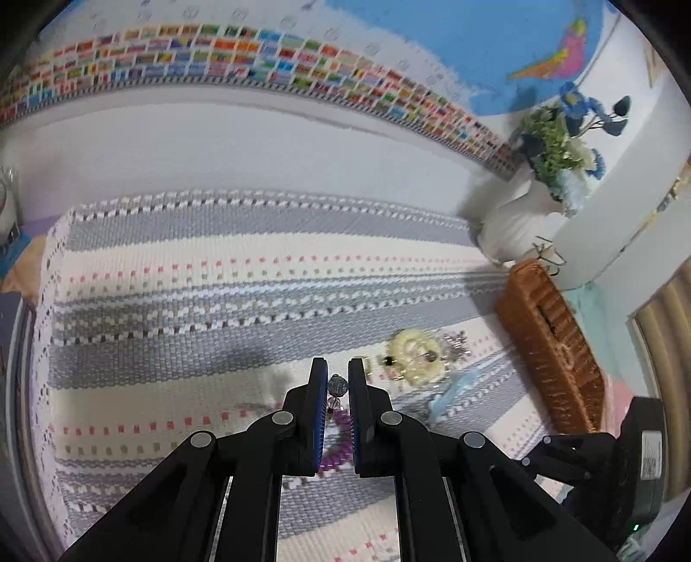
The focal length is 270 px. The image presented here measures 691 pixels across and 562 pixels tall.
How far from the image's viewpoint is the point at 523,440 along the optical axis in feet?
0.74

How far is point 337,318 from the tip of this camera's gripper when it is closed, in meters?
0.10

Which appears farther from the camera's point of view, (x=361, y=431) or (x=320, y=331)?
(x=320, y=331)

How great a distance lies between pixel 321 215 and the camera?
28.1cm

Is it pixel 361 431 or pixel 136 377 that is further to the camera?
pixel 136 377

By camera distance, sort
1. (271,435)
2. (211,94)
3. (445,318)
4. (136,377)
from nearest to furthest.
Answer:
(271,435), (136,377), (211,94), (445,318)

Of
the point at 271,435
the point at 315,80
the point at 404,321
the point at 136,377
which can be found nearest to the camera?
the point at 271,435

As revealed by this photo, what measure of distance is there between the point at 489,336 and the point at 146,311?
0.37 meters

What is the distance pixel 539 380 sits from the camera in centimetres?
28.0

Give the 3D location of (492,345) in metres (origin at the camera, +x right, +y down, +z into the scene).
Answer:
(0.192, 0.062, 0.292)

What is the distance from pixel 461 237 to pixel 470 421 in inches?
11.66

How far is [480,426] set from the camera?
218mm

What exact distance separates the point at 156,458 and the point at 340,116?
1.060ft

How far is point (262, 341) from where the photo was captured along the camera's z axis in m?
0.19

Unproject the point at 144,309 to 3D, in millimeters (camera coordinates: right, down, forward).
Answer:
(-146, 10, 160)

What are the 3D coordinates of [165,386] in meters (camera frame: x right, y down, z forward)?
(-0.116, 0.060, 0.143)

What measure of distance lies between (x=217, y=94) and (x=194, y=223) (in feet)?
0.40

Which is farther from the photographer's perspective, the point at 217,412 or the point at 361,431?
the point at 217,412

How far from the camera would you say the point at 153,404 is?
0.13m

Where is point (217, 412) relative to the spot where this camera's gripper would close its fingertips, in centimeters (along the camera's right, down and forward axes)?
(-7.9, 4.1, 1.9)

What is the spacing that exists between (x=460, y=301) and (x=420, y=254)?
7.9cm

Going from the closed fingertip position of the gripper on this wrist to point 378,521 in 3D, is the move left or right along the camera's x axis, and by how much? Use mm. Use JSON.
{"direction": "right", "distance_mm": 28}

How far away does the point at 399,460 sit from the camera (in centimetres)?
6.3

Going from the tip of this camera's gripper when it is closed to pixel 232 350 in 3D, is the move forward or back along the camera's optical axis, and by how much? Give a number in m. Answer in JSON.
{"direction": "forward", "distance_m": 0.047}

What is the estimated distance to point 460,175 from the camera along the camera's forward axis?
0.35 meters

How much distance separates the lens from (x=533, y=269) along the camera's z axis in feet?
1.21

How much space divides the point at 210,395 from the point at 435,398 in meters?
0.19
